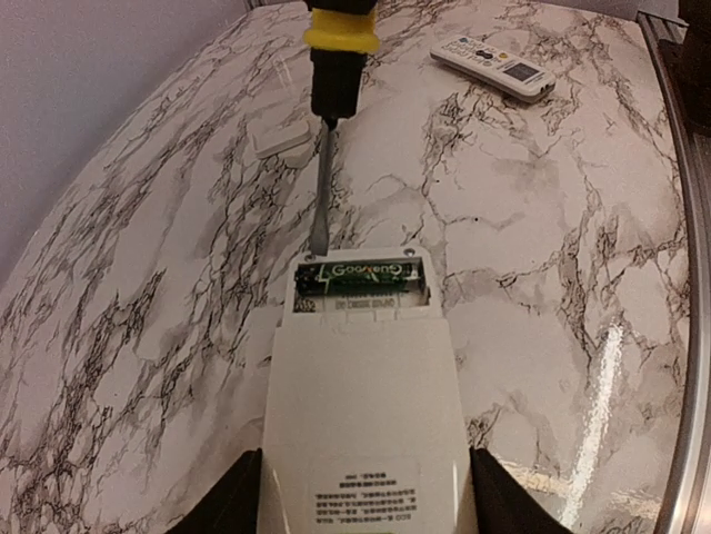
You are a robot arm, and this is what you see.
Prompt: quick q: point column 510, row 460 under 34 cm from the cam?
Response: yep

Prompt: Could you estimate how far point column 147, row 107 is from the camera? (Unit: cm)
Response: Approximately 47.7 cm.

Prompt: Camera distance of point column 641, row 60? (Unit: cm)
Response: Close to 30.8 cm.

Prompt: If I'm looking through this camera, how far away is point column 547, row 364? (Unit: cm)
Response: Estimated at 18.8 cm.

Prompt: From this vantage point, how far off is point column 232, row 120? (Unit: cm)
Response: That's 37.9 cm.

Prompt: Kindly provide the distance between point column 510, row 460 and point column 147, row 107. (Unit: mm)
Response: It's about 623 mm.

